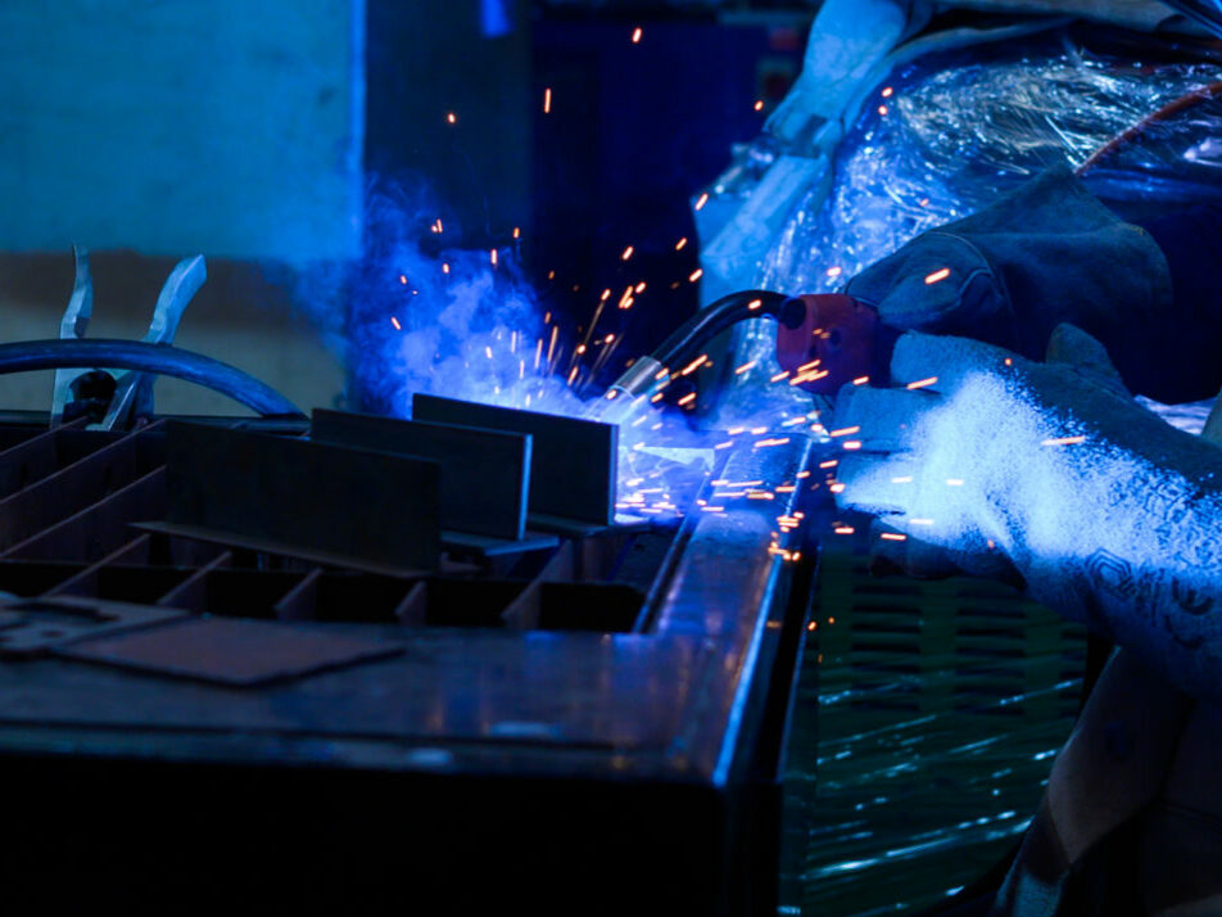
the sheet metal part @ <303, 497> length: 16 centimetres
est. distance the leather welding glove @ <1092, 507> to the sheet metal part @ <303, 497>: 49 centimetres
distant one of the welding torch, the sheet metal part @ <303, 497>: the welding torch
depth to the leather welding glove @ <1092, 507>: 159 centimetres
